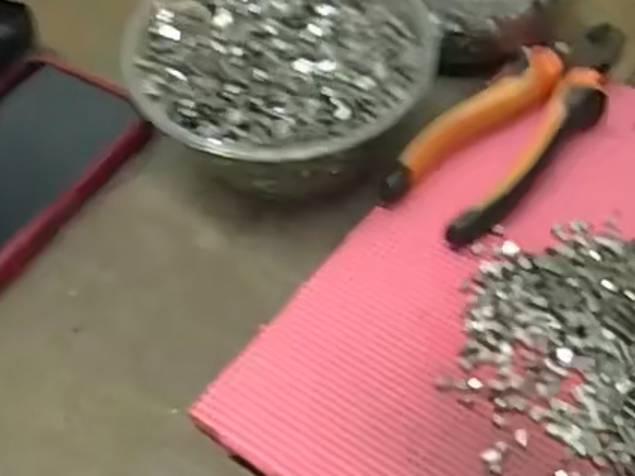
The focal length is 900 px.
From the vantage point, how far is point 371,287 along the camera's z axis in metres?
0.384

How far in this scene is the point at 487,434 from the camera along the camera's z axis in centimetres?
33.7

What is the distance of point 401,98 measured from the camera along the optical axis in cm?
39.3

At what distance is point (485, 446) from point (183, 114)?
0.619ft

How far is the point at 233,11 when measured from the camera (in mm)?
412

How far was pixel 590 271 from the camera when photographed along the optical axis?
372 mm

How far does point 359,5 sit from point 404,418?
0.661 ft

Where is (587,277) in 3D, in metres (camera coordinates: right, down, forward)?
(0.115, 0.017, 0.371)

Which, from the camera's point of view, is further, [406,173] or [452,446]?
[406,173]

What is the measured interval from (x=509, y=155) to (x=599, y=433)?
0.142 metres

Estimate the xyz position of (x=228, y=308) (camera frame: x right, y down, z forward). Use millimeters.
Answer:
(-38, 32, 405)

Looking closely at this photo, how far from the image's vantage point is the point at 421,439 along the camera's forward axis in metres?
0.340

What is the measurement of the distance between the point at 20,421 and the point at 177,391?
0.063m

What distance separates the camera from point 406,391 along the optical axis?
353 mm

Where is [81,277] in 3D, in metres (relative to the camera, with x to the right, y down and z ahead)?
(-0.103, 0.019, 0.415)

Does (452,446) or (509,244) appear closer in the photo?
(452,446)

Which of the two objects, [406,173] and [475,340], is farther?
[406,173]

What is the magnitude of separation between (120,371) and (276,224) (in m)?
0.100

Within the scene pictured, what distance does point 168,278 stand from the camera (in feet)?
1.357

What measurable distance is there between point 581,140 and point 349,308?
146 millimetres

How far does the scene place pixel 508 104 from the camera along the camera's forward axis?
42.4cm
